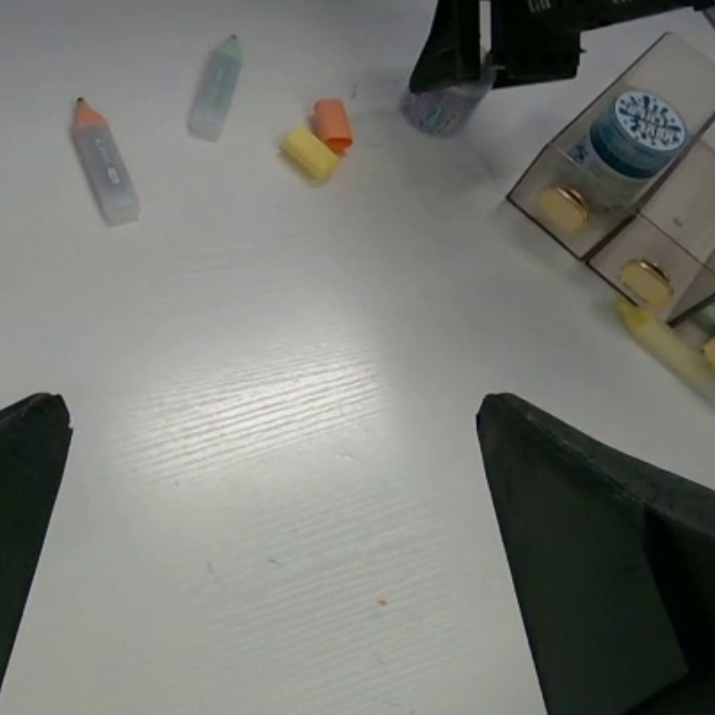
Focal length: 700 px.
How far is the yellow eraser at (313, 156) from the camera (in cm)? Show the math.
Real size ≈ 4.3 cm
Edges: (289, 133), (331, 173)
Size in the image = √((331 - 289)² + (173 - 133)²) = 58 px
Depth = focal length × real size / size in the image = 700 × 4.3 / 58 = 51.9 cm
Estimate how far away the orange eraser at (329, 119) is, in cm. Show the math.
Real size ≈ 4.3 cm
Edges: (325, 100), (338, 154)
Size in the image = √((338 - 325)² + (154 - 100)²) = 56 px
Depth = focal length × real size / size in the image = 700 × 4.3 / 56 = 53.8 cm
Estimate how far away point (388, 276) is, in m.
0.49
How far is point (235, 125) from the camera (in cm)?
51.8
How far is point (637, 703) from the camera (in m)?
0.08
